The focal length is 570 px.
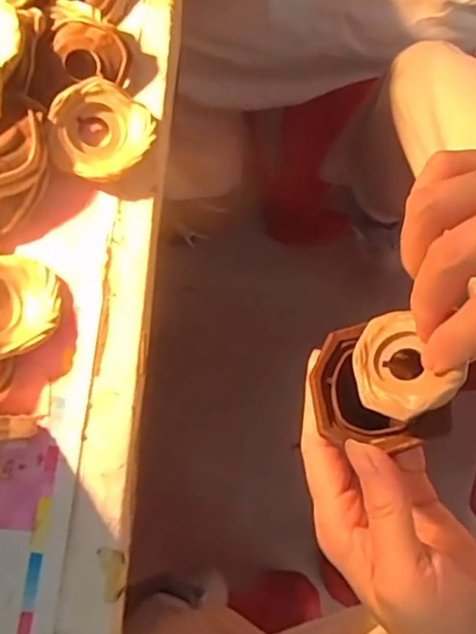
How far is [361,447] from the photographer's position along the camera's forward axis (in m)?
0.25

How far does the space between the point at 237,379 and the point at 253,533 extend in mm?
228

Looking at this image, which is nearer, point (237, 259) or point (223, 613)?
point (223, 613)

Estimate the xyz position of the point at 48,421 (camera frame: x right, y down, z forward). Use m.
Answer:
(-0.081, 0.043, 0.253)

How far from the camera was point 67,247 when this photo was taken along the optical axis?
0.885 feet

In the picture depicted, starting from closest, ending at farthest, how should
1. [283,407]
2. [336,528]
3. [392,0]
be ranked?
1. [336,528]
2. [392,0]
3. [283,407]

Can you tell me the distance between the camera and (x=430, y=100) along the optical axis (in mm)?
452

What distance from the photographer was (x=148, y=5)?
0.30m

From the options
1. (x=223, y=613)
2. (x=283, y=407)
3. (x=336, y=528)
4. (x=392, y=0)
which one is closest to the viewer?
(x=336, y=528)

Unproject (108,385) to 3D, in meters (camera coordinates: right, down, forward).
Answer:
(-0.057, 0.029, 0.257)

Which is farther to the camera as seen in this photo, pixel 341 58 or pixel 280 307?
pixel 280 307

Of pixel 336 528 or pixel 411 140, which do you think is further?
pixel 411 140

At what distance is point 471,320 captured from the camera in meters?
0.21

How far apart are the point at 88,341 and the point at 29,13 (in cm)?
16.9

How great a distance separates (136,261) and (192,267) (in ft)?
2.43

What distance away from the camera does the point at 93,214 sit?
0.28 metres

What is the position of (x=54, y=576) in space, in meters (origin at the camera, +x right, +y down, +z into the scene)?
(-0.072, 0.100, 0.241)

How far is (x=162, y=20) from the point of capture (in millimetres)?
294

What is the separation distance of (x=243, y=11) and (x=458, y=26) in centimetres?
21.6

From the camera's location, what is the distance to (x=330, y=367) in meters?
0.28

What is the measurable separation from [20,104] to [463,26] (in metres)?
0.47

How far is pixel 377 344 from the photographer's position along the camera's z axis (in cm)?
26.3

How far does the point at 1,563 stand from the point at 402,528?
160 millimetres
